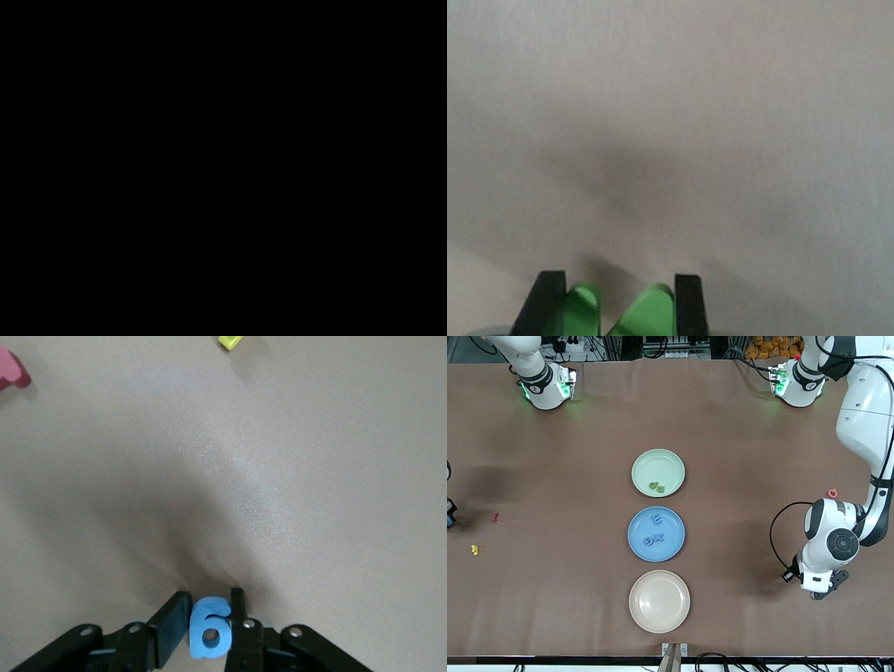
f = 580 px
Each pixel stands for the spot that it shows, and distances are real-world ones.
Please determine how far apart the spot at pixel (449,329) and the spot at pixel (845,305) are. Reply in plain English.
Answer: Straight-line distance, the spot at pixel (449,329) to the spot at pixel (845,305): 0.130 meters.
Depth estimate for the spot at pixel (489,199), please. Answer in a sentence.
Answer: Seen from the camera, the spot at pixel (489,199) lies at a depth of 0.184 meters.
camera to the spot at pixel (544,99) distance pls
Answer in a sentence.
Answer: The distance between the lens and the spot at pixel (544,99) is 0.178 meters.
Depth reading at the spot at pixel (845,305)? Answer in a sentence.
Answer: The estimated depth of the spot at pixel (845,305) from the camera is 0.194 meters.
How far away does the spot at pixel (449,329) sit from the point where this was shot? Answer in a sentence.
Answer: Relative to the camera, the spot at pixel (449,329) sits at a depth of 0.192 meters.
